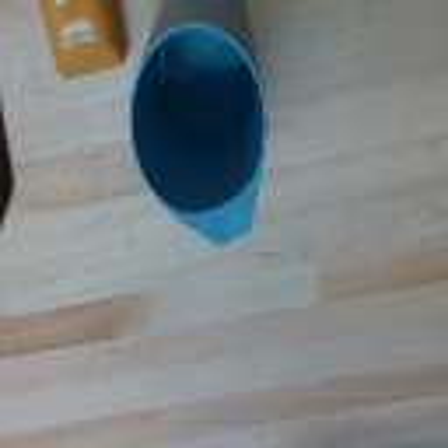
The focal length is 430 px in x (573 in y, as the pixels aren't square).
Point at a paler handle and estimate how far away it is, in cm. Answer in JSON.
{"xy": [232, 215], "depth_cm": 26.6}
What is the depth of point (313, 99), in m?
0.336
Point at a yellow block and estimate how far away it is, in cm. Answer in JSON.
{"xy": [82, 36], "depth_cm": 28.8}
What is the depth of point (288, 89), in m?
0.333
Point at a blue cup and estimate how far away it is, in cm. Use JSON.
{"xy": [197, 113], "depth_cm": 34.3}
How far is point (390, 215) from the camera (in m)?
0.372
